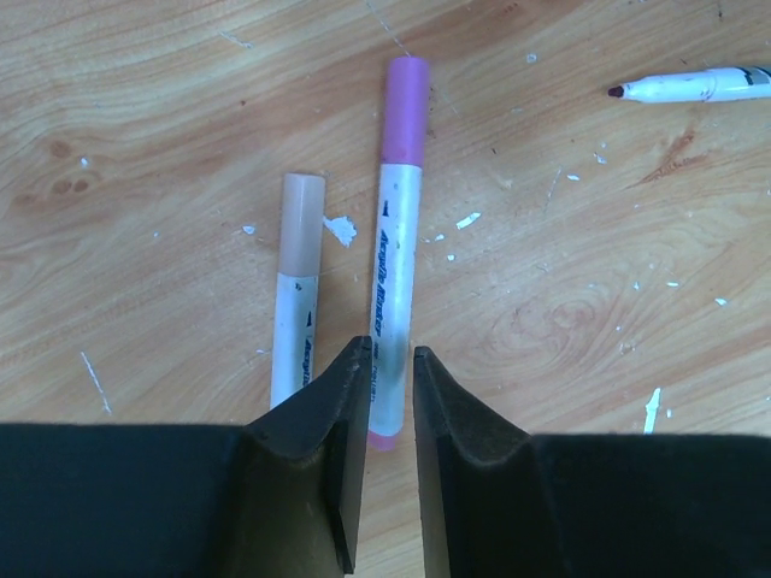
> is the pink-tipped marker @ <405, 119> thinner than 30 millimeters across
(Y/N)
Y
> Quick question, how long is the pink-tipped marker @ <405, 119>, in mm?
127 millimeters
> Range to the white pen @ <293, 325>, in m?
0.146 meters
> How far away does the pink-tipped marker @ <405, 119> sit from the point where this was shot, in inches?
5.5 inches
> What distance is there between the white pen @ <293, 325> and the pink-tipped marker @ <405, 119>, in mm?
71 millimeters
